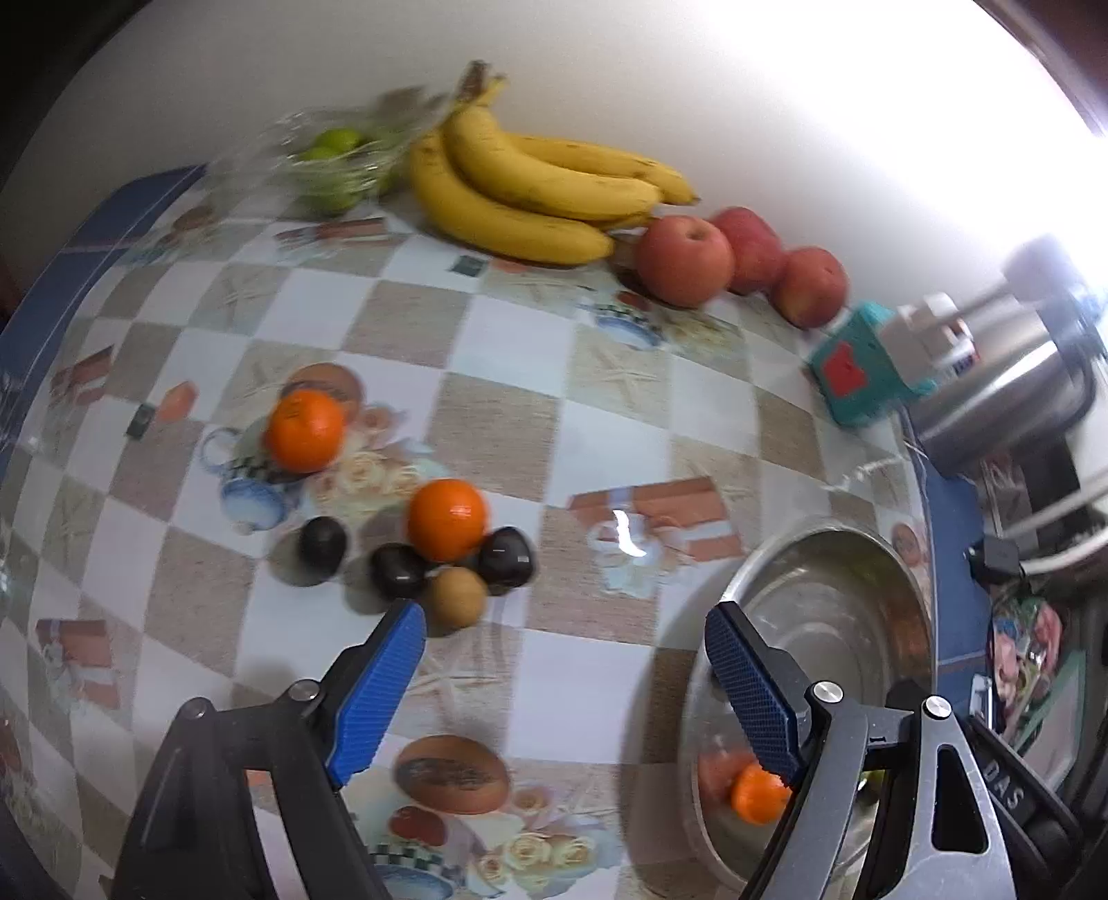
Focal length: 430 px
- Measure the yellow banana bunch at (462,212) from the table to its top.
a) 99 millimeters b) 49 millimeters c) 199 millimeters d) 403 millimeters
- b)
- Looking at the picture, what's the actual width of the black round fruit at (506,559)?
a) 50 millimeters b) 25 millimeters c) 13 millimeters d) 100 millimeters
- b)
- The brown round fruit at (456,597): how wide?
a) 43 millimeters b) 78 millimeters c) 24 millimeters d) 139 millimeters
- c)
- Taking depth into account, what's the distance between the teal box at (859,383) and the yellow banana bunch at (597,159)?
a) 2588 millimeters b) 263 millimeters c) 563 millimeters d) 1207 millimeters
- b)
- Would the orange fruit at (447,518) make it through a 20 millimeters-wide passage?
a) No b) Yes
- a)
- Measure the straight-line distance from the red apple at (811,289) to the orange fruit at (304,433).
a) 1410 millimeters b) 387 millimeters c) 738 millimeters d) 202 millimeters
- b)
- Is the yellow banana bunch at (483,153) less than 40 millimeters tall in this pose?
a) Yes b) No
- b)
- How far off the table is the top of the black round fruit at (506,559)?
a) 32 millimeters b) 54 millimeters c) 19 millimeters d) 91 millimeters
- c)
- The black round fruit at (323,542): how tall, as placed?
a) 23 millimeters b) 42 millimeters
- a)
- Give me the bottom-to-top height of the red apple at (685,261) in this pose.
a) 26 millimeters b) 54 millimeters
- b)
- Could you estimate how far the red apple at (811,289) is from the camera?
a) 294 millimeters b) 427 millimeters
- a)
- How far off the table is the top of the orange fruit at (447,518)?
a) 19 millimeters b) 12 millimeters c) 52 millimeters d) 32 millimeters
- d)
